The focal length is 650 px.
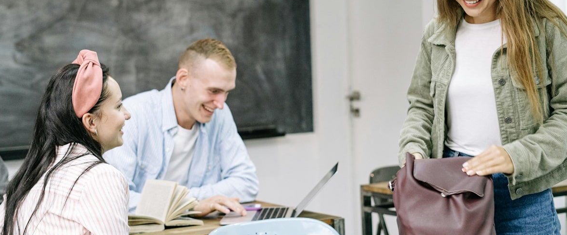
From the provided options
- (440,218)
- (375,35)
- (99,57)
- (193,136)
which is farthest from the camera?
(375,35)

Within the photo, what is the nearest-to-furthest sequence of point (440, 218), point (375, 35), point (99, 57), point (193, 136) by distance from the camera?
point (440, 218) → point (193, 136) → point (99, 57) → point (375, 35)

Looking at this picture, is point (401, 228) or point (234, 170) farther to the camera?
point (234, 170)

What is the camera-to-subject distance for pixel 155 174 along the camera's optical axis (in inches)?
108

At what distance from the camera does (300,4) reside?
431 cm

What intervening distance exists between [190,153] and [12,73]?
3.67 feet

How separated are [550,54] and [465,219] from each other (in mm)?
534

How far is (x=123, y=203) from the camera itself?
1.48m

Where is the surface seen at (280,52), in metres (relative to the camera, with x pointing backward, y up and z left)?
(-4.23, 0.43, 0.02)

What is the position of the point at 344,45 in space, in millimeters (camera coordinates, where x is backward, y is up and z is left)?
(-4545, 504, -422)

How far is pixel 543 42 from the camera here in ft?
5.97

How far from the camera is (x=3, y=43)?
10.6 feet

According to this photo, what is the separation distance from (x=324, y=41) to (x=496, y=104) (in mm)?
2689

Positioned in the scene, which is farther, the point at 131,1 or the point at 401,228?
the point at 131,1

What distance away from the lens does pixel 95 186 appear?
1438 millimetres

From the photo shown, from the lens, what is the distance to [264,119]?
4165 millimetres

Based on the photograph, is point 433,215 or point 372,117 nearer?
point 433,215

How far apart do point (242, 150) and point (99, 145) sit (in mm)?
1405

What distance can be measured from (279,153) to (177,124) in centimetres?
157

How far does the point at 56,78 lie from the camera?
5.11 feet

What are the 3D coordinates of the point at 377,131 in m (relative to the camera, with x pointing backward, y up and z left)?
(-4.67, -0.10, -0.67)

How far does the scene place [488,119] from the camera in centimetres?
185

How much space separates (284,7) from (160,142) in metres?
1.78
